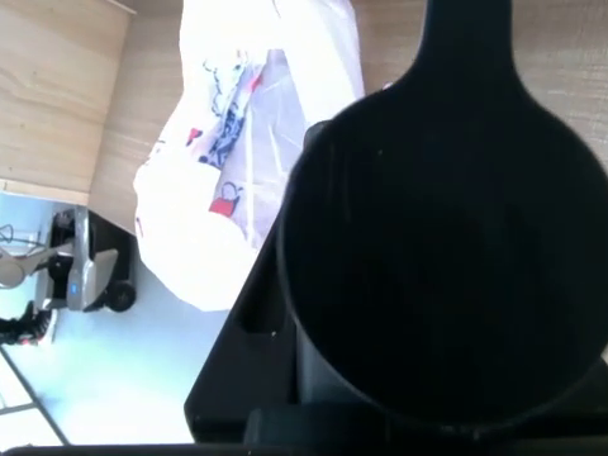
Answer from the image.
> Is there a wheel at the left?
Yes, there is a small black wheel on the equipment at the left.
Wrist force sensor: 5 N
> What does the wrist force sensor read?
It reads 5 N.
> Where along the depth axis is the spot at pixel (262, 67), counting from the camera?
443 millimeters
> Work out whether the bag @ (241, 152) or the spot at pixel (51, 115) is the more distant one.
The spot at pixel (51, 115)
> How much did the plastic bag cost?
I can't tell its price from the photo.
> Can you estimate how far the bag @ (241, 152) is from the spot at pixel (272, 183)?
66 millimeters
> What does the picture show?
A large dark round object fills the right side in front of a white plastic bag with red and blue markings on a wooden surface, with some grey and black equipment on a pale blue floor at the left.
